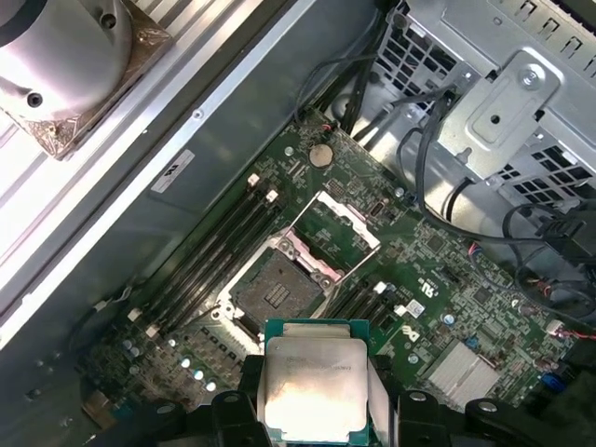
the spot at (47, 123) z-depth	13 inches
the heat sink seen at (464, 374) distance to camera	12 inches
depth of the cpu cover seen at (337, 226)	12 inches
